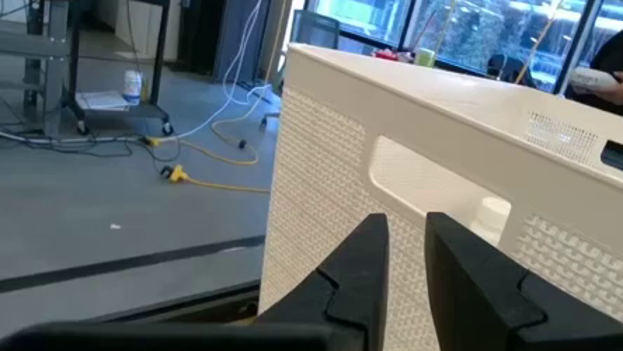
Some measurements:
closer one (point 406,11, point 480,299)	Point 480,299
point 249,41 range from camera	482.7 cm
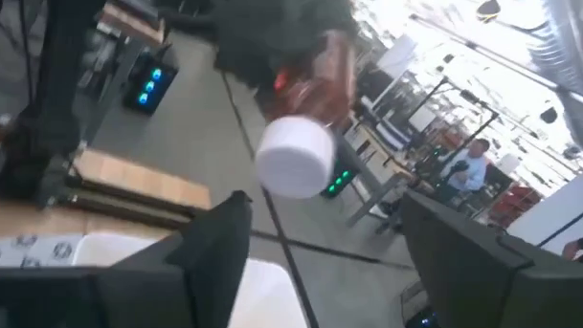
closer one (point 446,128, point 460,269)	Point 460,269
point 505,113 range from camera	337.7 cm
